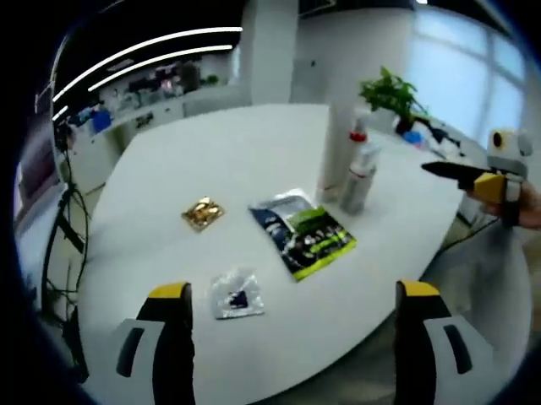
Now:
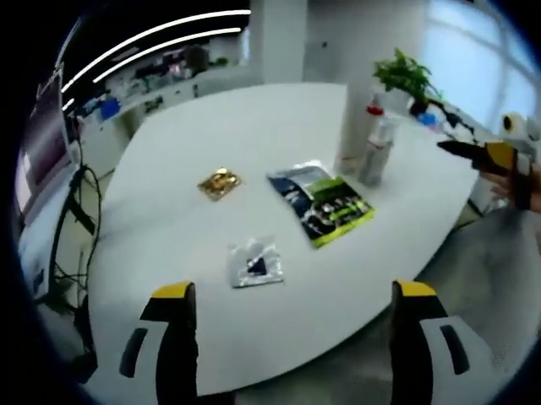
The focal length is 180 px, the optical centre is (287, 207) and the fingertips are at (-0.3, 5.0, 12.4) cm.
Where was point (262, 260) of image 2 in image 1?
[243, 293]
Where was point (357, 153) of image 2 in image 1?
[340, 181]
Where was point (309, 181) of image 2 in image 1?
[291, 212]
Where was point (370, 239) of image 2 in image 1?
[352, 269]
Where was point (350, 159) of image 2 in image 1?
[332, 187]
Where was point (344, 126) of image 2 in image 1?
[326, 153]
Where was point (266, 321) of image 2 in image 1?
[250, 350]
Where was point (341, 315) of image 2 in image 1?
[323, 344]
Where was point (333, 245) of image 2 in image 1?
[314, 278]
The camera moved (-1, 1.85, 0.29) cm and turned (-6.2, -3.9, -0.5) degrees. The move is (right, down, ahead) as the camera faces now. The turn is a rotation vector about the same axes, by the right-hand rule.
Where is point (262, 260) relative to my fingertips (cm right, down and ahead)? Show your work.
Same point in image 1: (243, 293)
Lens distortion: small
Corrected for the turn = (243, 293) rotated by (6.2, 3.9, 0.5) degrees = (257, 269)
Shift in y = 269 - 260 = 9 px, too small to triangulate
Depth by eye ≈ 20.7 cm
Right of the camera ≈ -3.0 cm
Down from the camera ≈ 6.3 cm
From the fingertips = (right, down, depth) - fingertips = (-3.0, 6.3, 20.7) - (-0.3, 5.0, 12.4) = (-2.7, 1.3, 8.3) cm
Would the fingertips close on that exact spot? no
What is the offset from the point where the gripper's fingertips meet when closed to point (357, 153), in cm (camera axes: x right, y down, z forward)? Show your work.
Same point in image 1: (340, 181)
Lens distortion: small
Corrected for the turn = (340, 181) rotated by (6.2, 3.9, 0.5) degrees = (355, 160)
Shift in y = 160 - 153 = 7 px, too small to triangulate
Depth by eye ≈ 29.5 cm
Right of the camera ≈ 12.6 cm
Down from the camera ≈ -9.8 cm
From the fingertips = (right, down, depth) - fingertips = (12.6, -9.8, 29.5) - (-0.3, 5.0, 12.4) = (12.9, -14.8, 17.1) cm
Would the fingertips close on that exact spot? no
